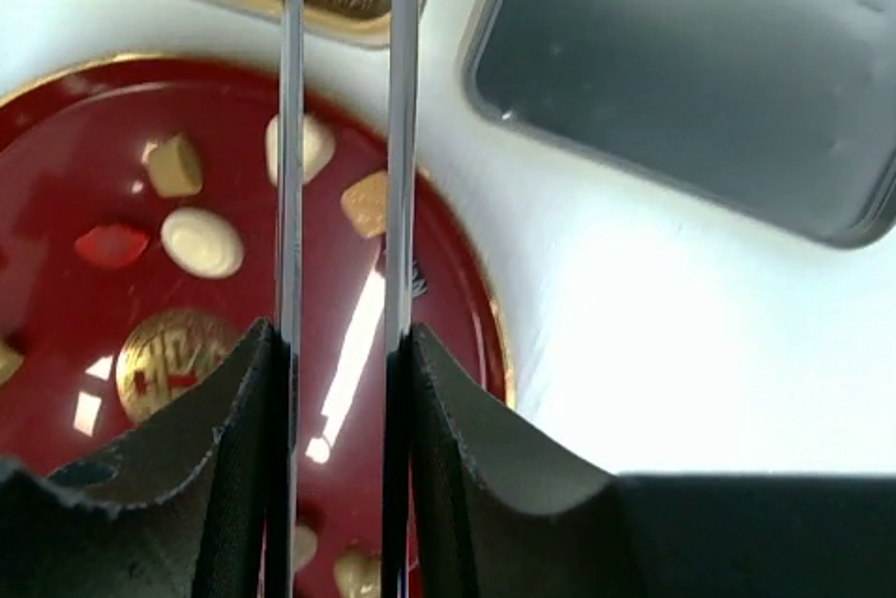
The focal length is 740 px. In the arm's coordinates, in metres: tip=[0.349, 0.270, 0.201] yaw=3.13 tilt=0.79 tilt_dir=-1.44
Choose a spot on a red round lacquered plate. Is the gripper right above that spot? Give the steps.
Red round lacquered plate: pixel (62, 282)
Going straight down, the gripper lands at: (405, 250)
Gap right in the image ≈ -0.164 m
Gap up in the image ≈ -0.020 m
Image right, in the arm's axes = (cos(yaw), sin(yaw)) = (cos(3.13), sin(3.13)) = (-1.000, 0.012)
Image up, in the arm's axes = (-sin(yaw), cos(yaw)) = (-0.012, -1.000)
Move = gap right * image right + gap up * image up = -0.164 * (-1.000, 0.012) + (-0.020) * (-0.012, -1.000) = (0.164, 0.018) m
Target = tip + move = (0.349, 0.270) + (0.164, 0.018) = (0.513, 0.288) m
Distance to move = sqrt(0.164^2 + 0.018^2) = 0.165 m
Lined up (within 0.02 m)? 0.165 >= 0.02, so no
